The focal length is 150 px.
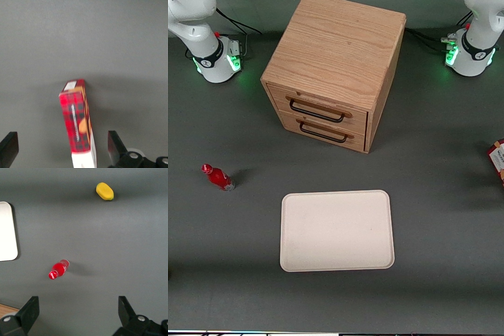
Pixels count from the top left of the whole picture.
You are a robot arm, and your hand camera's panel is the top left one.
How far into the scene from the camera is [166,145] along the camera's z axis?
40.0 centimetres

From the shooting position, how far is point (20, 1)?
0.325 metres

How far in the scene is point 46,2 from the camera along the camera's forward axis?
32.4 centimetres

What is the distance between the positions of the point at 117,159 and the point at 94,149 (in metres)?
0.270

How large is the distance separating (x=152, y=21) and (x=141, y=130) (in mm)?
253

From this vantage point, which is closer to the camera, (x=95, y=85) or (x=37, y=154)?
(x=95, y=85)

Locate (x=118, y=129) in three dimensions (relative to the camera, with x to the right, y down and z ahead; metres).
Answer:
(0.086, 0.115, 0.394)

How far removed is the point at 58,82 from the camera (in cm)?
36.8

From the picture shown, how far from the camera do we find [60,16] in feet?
1.087

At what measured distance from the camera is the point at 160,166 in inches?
3.76

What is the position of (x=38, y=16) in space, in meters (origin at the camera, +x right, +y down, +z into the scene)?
(-0.102, -0.149, 0.332)

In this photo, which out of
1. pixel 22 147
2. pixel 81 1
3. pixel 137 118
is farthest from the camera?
pixel 22 147

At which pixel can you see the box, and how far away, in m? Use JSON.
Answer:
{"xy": [78, 116], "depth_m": 0.278}

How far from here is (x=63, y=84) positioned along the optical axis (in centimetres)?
36.9

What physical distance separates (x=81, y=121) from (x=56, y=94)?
12.1cm

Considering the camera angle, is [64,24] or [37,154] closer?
[64,24]

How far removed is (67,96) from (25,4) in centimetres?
22.6

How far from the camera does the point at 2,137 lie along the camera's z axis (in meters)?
0.408
